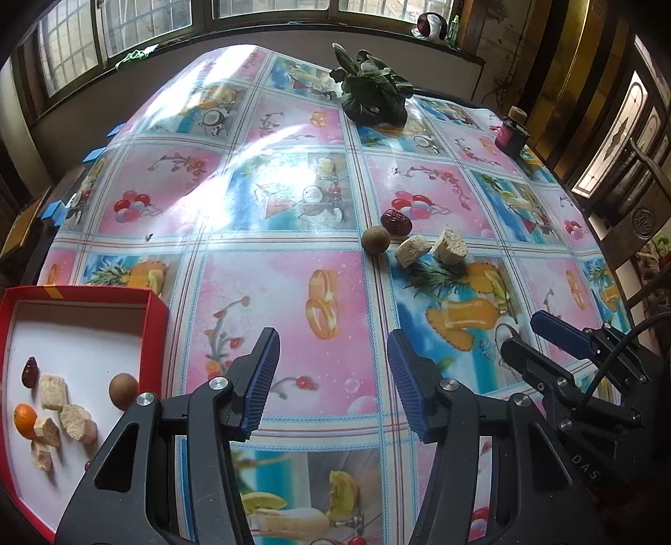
what is distance between the brown round fruit near x=375, y=239 and the spot at pixel x=344, y=301

I'd say 5.3 cm.

Can you tell how far the red box near x=156, y=331 is from the camera?

14.4 cm, roughly.

So how far away from us is the dark red date near x=395, y=221 in this picture?

Roughly 21.0 cm.

How far is the dark jar near x=512, y=132 from me, looking through this camera?

Depth: 32.7 cm.

Quick one: depth of the leafy green vegetable near x=373, y=90?

31.4 cm from the camera.

Which of the spot at pixel x=378, y=443 and the spot at pixel x=146, y=211 is at the front, depth-wise?

The spot at pixel x=378, y=443.

The brown round fruit near x=375, y=239 closer than 48 cm to the lens?

Yes

